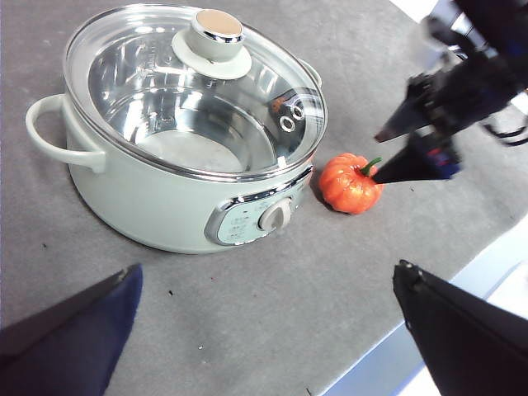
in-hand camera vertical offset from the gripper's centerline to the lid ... up 1.2 in
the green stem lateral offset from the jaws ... right 4.8 in
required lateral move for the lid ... left
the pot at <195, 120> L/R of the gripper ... left
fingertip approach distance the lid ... 13.9 in
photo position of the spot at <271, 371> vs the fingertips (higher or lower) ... lower
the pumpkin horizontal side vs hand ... right
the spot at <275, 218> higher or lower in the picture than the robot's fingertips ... higher
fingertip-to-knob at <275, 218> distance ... 8.6 in
